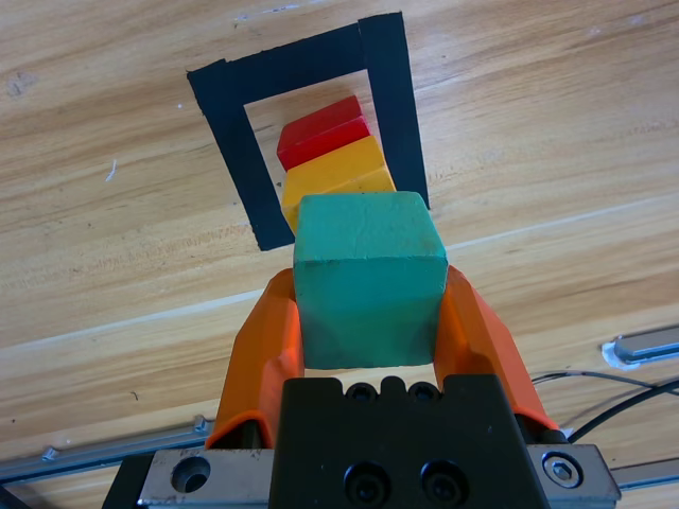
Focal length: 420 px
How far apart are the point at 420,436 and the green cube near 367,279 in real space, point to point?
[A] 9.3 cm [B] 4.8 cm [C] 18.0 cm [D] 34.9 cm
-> [B] 4.8 cm
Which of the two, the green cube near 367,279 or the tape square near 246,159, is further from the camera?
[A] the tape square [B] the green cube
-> [A] the tape square
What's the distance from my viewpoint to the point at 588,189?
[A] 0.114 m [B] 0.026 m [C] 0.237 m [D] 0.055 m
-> [C] 0.237 m
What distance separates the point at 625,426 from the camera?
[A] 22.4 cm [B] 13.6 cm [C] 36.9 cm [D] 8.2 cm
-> [C] 36.9 cm
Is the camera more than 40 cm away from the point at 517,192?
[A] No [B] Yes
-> [A] No
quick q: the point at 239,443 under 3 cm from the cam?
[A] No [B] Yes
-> [A] No
